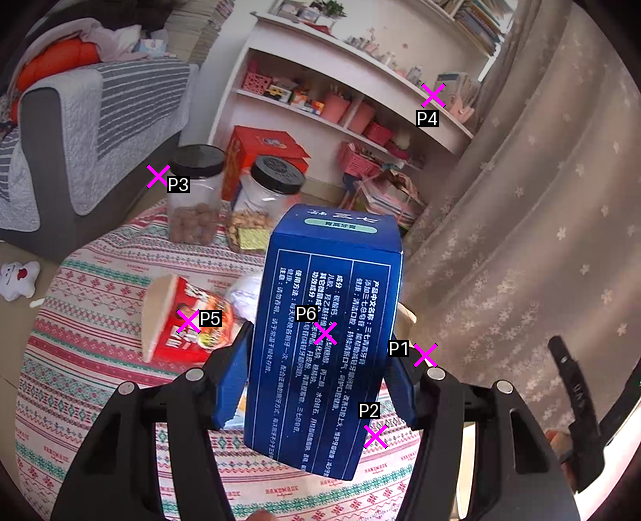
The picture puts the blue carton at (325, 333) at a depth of 0.10 metres.
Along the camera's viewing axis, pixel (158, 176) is 0.84 metres out.
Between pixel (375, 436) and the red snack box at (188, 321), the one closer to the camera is the red snack box at (188, 321).
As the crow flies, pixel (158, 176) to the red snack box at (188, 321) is 0.93 metres.
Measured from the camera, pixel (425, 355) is 0.78 metres away.
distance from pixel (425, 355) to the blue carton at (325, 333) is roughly 0.84 metres
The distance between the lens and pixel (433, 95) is 0.97 metres.
